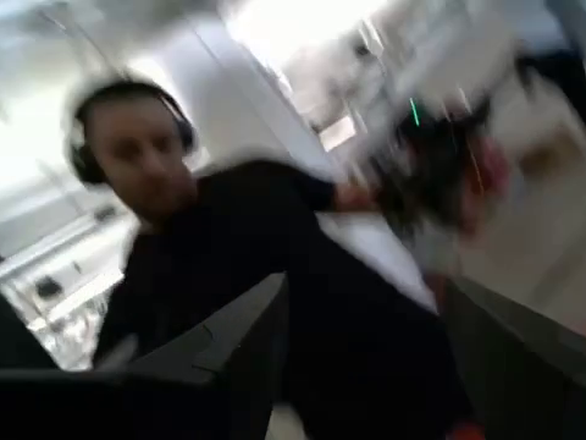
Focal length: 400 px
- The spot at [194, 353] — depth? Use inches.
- 2.6 in
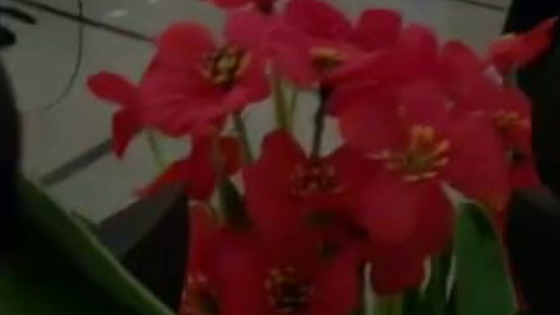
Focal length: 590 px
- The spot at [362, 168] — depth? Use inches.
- 4.8 in
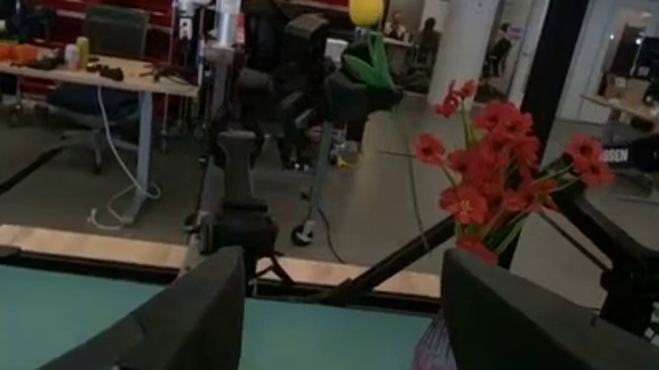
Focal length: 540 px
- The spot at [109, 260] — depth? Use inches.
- 32.0 in
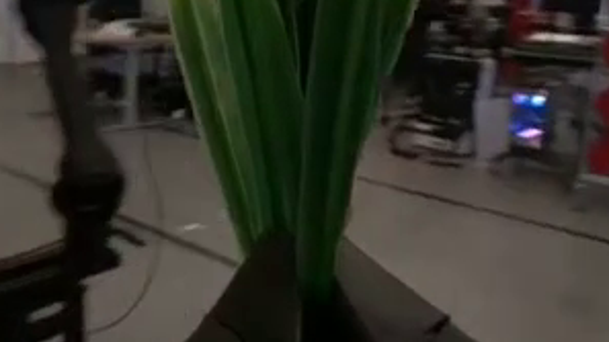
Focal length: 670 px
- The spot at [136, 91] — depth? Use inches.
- 219.9 in
